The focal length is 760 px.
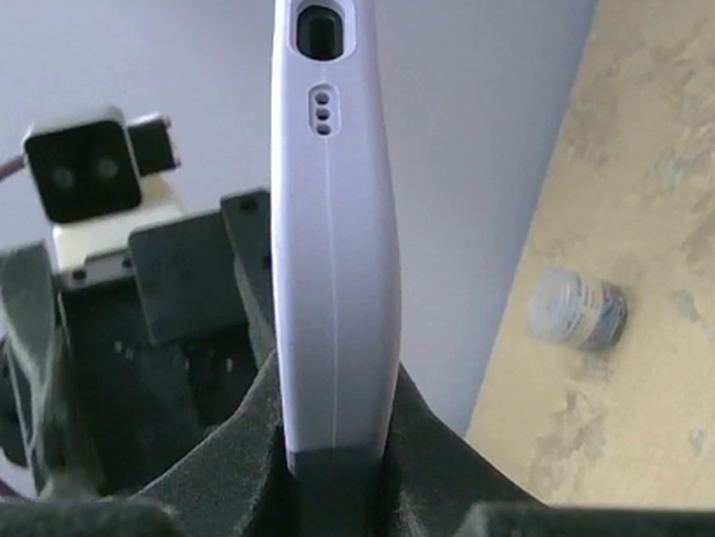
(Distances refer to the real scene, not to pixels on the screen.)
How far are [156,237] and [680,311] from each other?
14.38 inches

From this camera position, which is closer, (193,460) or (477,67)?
(193,460)

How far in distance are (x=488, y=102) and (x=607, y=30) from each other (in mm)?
133

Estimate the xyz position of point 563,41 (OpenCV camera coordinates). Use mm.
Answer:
(217, -239, 813)

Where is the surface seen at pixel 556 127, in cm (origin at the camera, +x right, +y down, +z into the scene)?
(21.1, -15.0, 81.9)

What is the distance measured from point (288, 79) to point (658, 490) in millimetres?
471

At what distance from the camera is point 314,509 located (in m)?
0.074

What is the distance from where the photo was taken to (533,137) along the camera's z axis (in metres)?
0.814

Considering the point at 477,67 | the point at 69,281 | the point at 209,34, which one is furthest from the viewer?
the point at 477,67

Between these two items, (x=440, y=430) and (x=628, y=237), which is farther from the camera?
(x=628, y=237)

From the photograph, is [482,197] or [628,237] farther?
[482,197]

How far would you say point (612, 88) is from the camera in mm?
698

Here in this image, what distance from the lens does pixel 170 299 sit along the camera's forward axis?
294 millimetres

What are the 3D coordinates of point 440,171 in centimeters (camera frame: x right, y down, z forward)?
(8.6, -10.1, 80.0)

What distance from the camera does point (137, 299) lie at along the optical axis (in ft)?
0.993

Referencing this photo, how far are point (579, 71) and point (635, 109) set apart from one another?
0.486ft

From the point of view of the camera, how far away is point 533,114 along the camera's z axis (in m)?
0.812

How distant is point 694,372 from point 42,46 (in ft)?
2.073

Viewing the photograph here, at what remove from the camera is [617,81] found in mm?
693

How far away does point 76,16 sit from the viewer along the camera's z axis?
727 mm

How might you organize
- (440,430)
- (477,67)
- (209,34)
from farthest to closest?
(477,67) > (209,34) > (440,430)

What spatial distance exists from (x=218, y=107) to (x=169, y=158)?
1.465 feet

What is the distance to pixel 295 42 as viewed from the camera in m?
0.087
